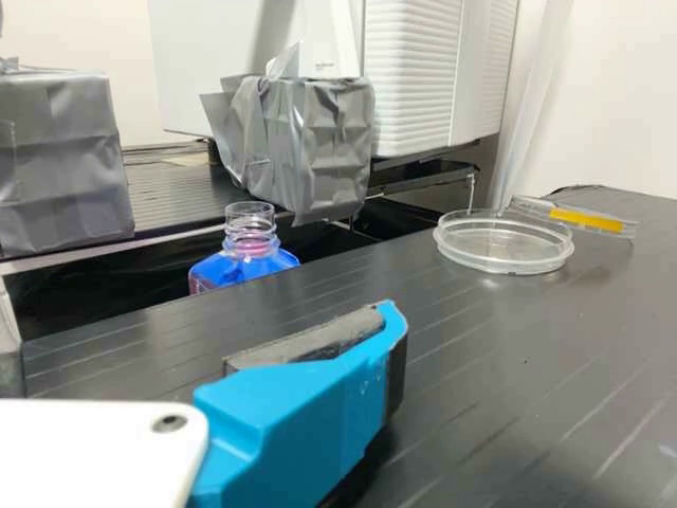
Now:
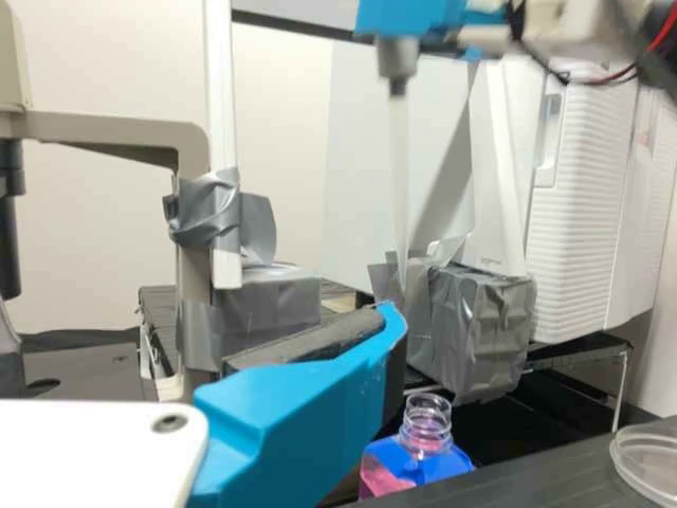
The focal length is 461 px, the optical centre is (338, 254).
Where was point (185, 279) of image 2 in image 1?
out of view
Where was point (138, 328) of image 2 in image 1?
out of view
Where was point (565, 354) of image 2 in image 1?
[412, 179]
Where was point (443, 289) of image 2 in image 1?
[275, 101]
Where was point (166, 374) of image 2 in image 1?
out of view
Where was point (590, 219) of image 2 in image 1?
[428, 17]
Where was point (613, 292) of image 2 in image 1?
[456, 106]
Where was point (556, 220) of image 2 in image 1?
[392, 15]
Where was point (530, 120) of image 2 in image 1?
out of view
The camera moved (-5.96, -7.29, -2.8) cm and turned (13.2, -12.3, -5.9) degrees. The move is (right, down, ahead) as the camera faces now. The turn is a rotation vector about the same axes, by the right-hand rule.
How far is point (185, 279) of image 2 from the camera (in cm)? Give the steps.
Same point in image 1: out of view, so can't triangulate
Estimated depth ≈ 35.8 cm
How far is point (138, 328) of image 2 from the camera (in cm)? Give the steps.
Same point in image 1: out of view, so can't triangulate
Estimated depth ≈ 102.0 cm
